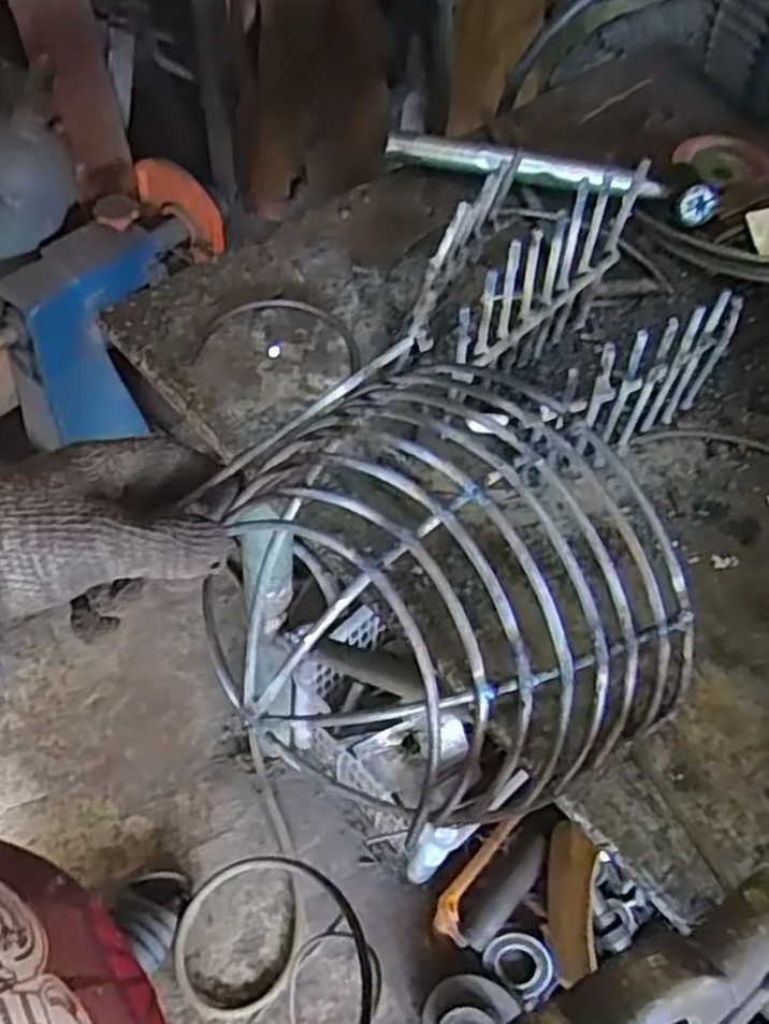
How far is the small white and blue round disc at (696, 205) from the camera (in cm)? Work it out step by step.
Edge pixels: (697, 183), (697, 227)
Real span ≈ 3.3 cm
Apparent span = 227 − 183 = 44 px
Focal length ≈ 810 px
Distance = focal length × real span / apparent span = 810 × 3.3 / 44 = 60.8 cm
